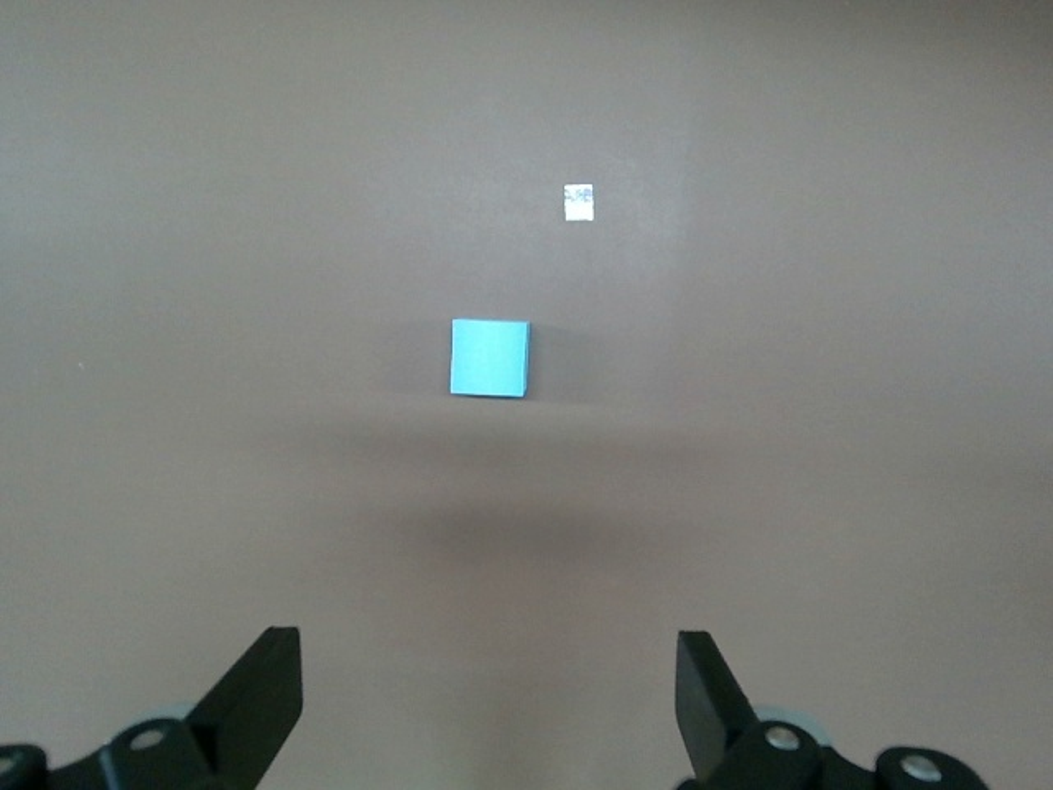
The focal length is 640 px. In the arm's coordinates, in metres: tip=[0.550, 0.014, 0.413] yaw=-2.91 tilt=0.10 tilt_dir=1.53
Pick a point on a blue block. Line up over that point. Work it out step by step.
Blue block: at (491, 349)
Spot straight below the gripper: (532, 385)
Gap right in the picture ~ -0.032 m
Gap up in the picture ~ 0.038 m
Picture right, in the arm's axes = (cos(yaw), sin(yaw)) = (cos(-2.91), sin(-2.91)) = (-0.973, -0.230)
Picture up, in the arm's axes = (-sin(yaw), cos(yaw)) = (0.230, -0.973)
Move = gap right * picture right + gap up * picture up = -0.032 * (-0.973, -0.230) + 0.038 * (0.230, -0.973) = (0.040, -0.030) m
Target = tip + move = (0.550, 0.014) + (0.040, -0.030) = (0.590, -0.016) m
Distance to move = sqrt(0.040**2 + (-0.030)**2) = 0.050 m
Lined up before the move (within 0.02 m)? 0.050 >= 0.02, so no
